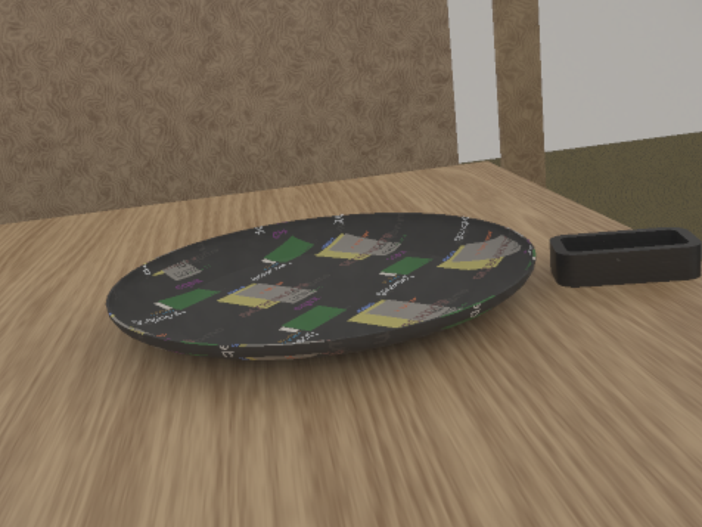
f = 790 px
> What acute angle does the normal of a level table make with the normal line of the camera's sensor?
about 74 deg
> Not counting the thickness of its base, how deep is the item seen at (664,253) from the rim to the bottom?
about 12 millimeters
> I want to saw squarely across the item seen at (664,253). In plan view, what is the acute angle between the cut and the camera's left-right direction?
about 82 deg
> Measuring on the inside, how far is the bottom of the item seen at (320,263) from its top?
about 16 millimeters
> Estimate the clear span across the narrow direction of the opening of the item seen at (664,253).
about 29 millimeters
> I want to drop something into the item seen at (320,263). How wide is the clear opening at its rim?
about 224 millimeters
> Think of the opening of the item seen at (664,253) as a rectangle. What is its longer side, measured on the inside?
about 61 millimeters
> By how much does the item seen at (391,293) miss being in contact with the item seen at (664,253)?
about 10 millimeters
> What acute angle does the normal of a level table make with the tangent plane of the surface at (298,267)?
about 90 deg
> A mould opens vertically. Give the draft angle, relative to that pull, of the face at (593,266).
about 0 deg
